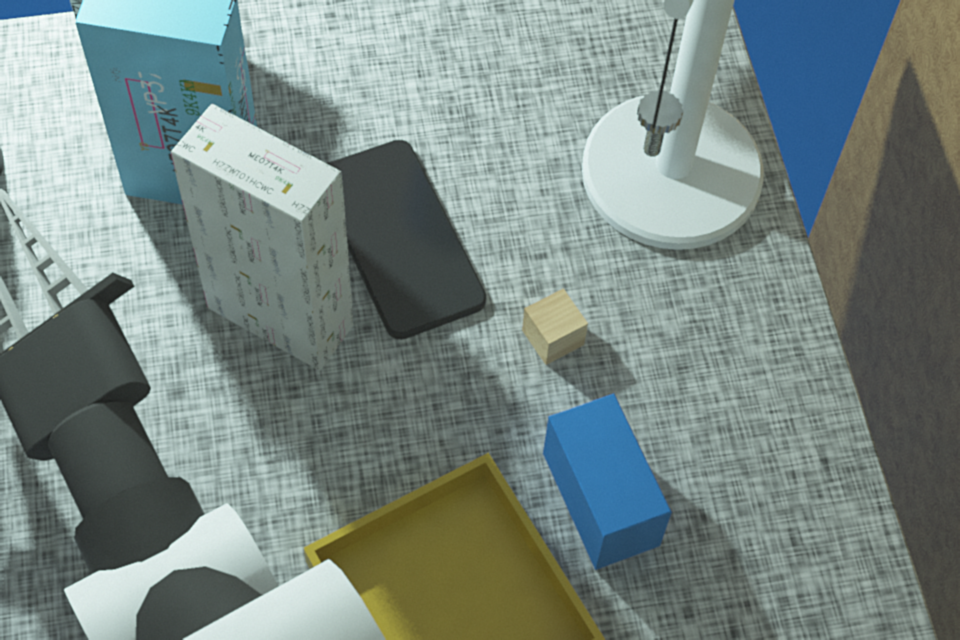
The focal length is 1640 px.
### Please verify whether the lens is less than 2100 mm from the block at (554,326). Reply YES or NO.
YES

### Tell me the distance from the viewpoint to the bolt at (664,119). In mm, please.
It's about 858 mm away.

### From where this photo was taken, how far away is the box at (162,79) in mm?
It's about 990 mm away.

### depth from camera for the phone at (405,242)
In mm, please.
About 1096 mm from the camera.

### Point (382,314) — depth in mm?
1069 mm, roughly.

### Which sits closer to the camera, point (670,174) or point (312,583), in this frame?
Point (312,583) sits closer.

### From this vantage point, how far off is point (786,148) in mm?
Its depth is about 2233 mm.

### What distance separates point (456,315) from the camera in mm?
Around 1071 mm.

